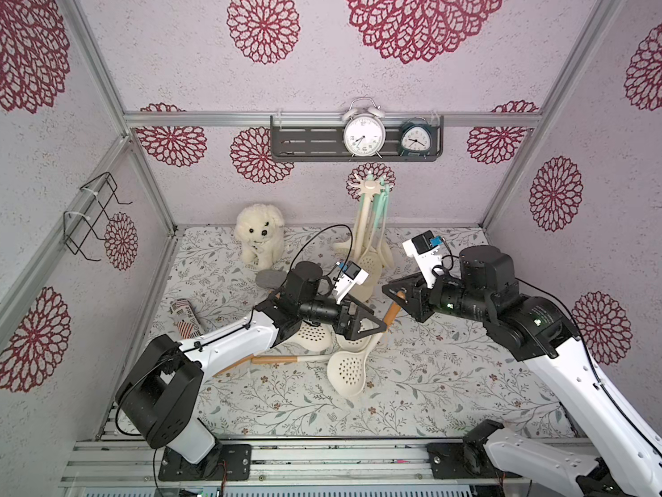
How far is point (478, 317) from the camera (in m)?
0.515
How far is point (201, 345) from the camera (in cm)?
49.3
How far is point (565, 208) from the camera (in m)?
0.903
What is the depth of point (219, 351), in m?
0.502
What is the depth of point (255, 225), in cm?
98.1
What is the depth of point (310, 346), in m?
0.920
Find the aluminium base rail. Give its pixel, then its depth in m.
(388, 462), 0.771 m
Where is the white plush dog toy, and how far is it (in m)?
(258, 231), 0.981 m
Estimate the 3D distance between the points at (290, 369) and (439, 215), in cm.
79.3
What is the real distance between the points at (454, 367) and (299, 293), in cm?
54.3
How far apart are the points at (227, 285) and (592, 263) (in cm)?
100.2
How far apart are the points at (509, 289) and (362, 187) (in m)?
0.386
